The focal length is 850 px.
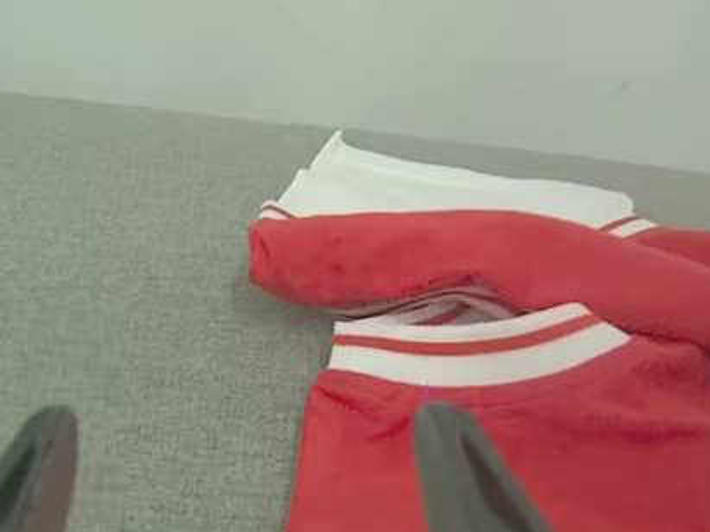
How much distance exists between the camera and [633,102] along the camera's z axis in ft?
2.206

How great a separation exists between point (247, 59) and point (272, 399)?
433 mm

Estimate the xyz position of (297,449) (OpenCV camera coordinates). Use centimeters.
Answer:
(-1.5, 5.0, 22.7)

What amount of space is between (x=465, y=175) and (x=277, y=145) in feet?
0.295

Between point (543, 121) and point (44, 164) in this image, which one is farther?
point (543, 121)

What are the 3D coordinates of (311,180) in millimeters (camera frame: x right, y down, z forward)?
(-19, -36, 367)

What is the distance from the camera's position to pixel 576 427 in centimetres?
22.1

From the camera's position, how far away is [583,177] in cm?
45.4

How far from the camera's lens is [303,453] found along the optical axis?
0.708 feet

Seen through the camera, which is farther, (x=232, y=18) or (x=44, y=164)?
(x=232, y=18)

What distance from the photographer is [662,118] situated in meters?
0.679

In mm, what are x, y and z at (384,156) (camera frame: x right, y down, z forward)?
(13, -54, 441)

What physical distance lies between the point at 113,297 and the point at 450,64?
428mm

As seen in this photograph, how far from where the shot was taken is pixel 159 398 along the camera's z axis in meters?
0.234

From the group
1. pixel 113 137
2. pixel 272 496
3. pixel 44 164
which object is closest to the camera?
pixel 272 496

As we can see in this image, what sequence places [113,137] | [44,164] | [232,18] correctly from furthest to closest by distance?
[232,18] > [113,137] > [44,164]

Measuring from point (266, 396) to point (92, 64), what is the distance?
0.449 m

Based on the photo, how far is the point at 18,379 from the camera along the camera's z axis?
231 mm

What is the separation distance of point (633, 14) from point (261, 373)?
1.618 ft

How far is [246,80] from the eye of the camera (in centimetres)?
63.5

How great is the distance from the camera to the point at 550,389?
0.734ft

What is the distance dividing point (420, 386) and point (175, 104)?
462 mm

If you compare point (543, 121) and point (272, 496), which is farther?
point (543, 121)
